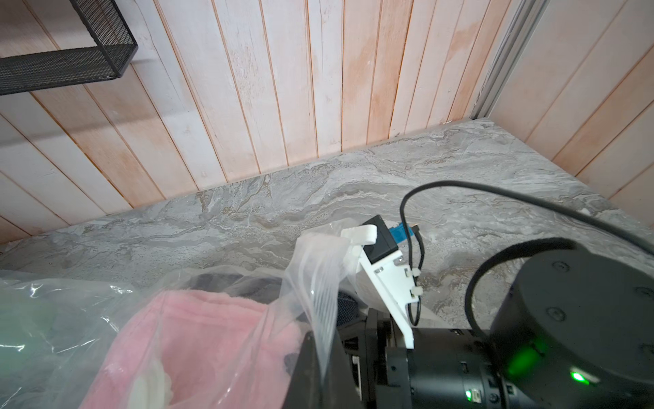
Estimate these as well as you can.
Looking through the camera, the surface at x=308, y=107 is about 47.1 centimetres away.
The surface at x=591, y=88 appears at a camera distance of 44.4 centimetres.
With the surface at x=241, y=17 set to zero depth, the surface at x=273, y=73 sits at 6.3 centimetres.
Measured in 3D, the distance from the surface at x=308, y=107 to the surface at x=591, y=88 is 55.1 centimetres.
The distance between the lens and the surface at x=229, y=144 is 46.5 centimetres.
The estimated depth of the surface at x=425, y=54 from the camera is 48.1 centimetres.
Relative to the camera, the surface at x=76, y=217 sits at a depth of 45.5 centimetres.
